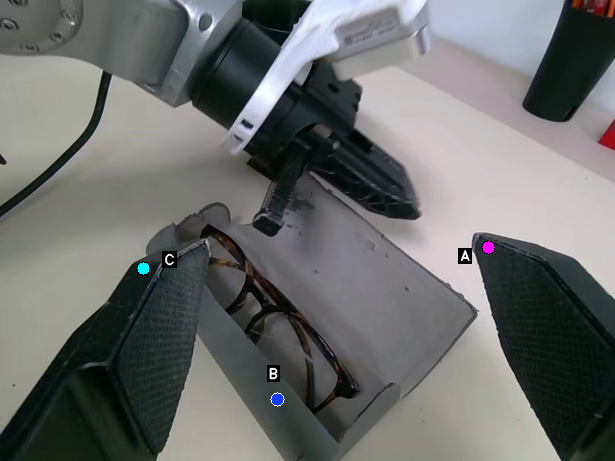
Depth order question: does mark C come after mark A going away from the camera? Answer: No
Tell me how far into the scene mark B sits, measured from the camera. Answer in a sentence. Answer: The picture puts mark B at a depth of 15.0 cm.
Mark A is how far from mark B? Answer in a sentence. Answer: Taking depth into account, mark B and mark A are 10.2 cm apart.
